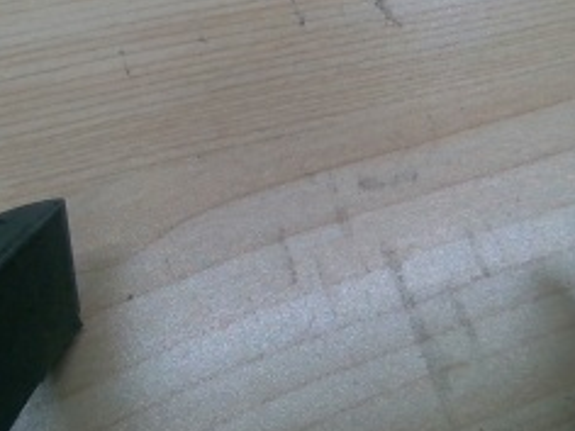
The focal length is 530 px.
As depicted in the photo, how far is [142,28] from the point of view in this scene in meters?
0.125

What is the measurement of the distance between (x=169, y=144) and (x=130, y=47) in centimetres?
2.9

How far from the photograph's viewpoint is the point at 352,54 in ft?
0.400

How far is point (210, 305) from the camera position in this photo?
98mm

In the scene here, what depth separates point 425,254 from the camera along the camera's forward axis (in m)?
0.103

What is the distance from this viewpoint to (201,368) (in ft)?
0.308

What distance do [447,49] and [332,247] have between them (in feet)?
0.187

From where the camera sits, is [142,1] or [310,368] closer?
[310,368]

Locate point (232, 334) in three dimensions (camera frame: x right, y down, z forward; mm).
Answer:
(-10, 21, 96)

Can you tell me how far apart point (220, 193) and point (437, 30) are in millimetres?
66

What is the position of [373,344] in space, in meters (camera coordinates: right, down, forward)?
(0.015, 0.023, 0.096)

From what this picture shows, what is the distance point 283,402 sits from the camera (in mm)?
92

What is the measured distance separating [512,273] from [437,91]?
0.043m

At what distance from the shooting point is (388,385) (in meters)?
0.093

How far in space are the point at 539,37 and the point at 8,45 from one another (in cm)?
12.7

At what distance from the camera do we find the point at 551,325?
0.321 ft

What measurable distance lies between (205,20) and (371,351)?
8.5cm

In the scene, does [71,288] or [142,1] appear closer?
[71,288]

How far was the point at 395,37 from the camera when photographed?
12.4 centimetres

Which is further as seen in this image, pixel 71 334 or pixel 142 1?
pixel 142 1

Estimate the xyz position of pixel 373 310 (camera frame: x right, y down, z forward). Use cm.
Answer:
(1.6, 1.7, 9.8)
